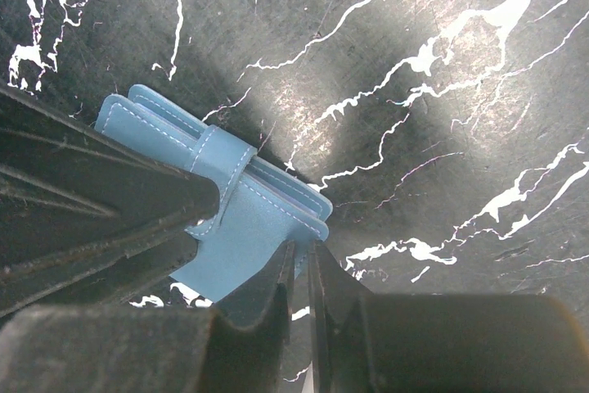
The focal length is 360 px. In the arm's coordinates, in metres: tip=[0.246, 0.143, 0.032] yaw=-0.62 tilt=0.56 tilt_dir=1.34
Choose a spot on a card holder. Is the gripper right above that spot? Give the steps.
Card holder: at (272, 210)
Where the gripper would land: (304, 239)
Offset right in the picture ≈ -0.013 m
Offset up in the picture ≈ 0.013 m
Picture right, in the arm's axes = (cos(yaw), sin(yaw)) = (cos(-0.62), sin(-0.62)) = (0.814, -0.581)
Picture up, in the arm's axes = (-sin(yaw), cos(yaw)) = (0.581, 0.814)
Move = offset right × picture right + offset up × picture up = -0.013 × (0.814, -0.581) + 0.013 × (0.581, 0.814) = (-0.003, 0.018) m
Goal = tip + move = (0.246, 0.143) + (-0.003, 0.018) = (0.243, 0.161) m
Distance to move = √((-0.003)² + 0.018²) = 0.018 m
Lined up (within 0.02 m)? 0.018 < 0.02, so yes
